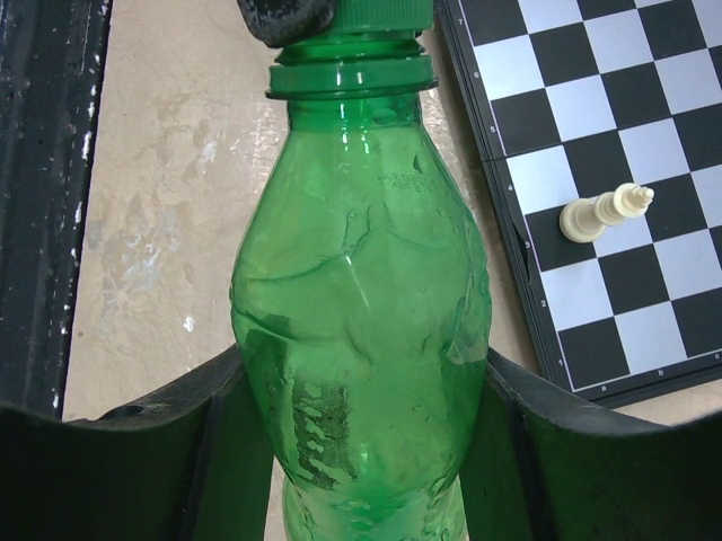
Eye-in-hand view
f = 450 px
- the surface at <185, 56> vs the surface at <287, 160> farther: surface at <185, 56>
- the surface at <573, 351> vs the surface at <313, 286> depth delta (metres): 0.175
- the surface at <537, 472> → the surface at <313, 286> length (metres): 0.047
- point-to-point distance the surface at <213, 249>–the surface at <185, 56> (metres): 0.128
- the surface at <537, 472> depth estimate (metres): 0.066
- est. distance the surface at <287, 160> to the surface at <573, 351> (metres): 0.227
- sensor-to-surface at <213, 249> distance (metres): 0.276
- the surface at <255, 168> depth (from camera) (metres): 0.280
